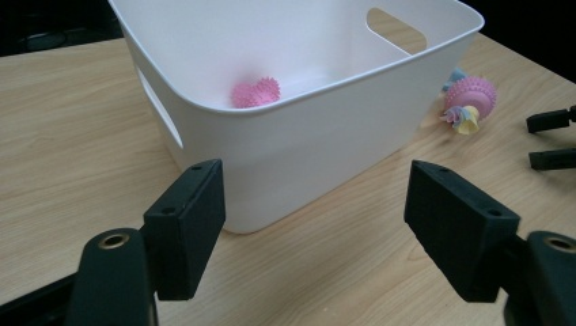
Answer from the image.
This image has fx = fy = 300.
Quick one: depth of the surface at (42, 27)?
a: 72.5 cm b: 34.1 cm c: 153.9 cm d: 326.7 cm
Answer:
c
Quick one: depth of the surface at (86, 160)?
a: 6.8 cm b: 28.8 cm c: 14.0 cm
Answer:
b
Quick one: depth of the surface at (522, 150)?
a: 36.4 cm b: 59.3 cm
Answer:
a
Quick one: depth of the surface at (224, 35)?
a: 29.7 cm b: 16.5 cm c: 53.4 cm
Answer:
a
Quick one: depth of the surface at (375, 112)?
a: 67.5 cm b: 120.2 cm c: 21.3 cm d: 37.9 cm
Answer:
c
